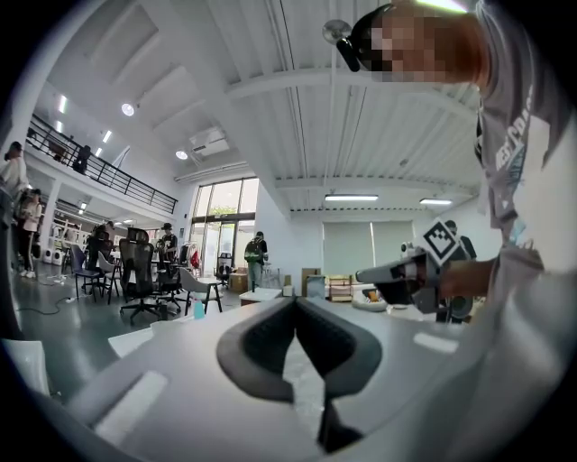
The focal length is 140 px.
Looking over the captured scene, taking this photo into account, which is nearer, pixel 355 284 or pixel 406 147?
pixel 406 147

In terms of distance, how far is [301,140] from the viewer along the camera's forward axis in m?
1.76

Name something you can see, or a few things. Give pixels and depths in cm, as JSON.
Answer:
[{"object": "white beamed ceiling", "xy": [297, 125], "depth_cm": 152.0}]

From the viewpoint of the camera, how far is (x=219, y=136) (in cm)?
411.7

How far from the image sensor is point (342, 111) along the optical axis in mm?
1255

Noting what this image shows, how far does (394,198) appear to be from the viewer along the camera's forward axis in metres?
3.50

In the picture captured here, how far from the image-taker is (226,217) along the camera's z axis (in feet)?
17.74

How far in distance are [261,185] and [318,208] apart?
2.48m

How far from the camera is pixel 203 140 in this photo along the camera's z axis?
156.30 inches

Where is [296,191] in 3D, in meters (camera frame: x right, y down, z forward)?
(0.095, -0.977, 3.390)

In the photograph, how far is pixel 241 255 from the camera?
503.1 centimetres

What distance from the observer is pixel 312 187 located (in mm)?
2702

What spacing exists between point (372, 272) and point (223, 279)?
4.53 m

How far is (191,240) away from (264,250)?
491.6 cm

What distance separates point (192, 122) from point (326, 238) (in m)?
6.72

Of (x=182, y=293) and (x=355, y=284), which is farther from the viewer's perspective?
(x=355, y=284)

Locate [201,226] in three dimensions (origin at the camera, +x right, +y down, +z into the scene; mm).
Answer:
(-4210, -175, 5583)

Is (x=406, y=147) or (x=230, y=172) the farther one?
(x=230, y=172)
